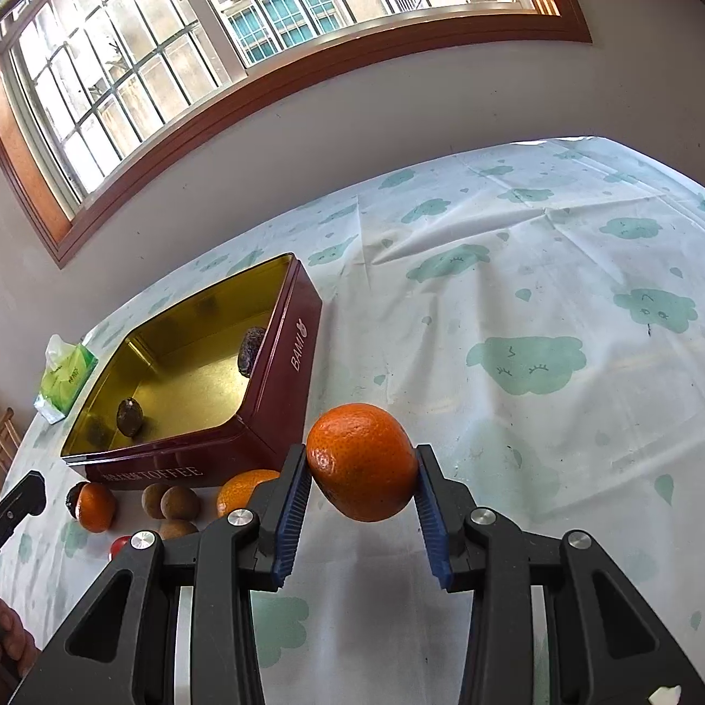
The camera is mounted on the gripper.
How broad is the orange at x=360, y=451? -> roughly 3.3 cm
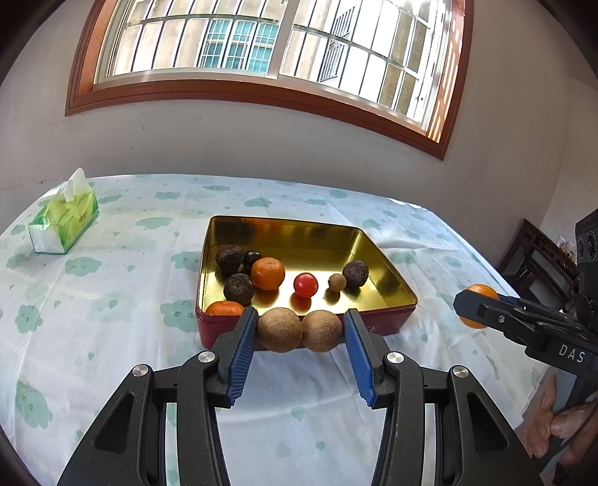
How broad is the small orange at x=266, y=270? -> roughly 4.0 cm
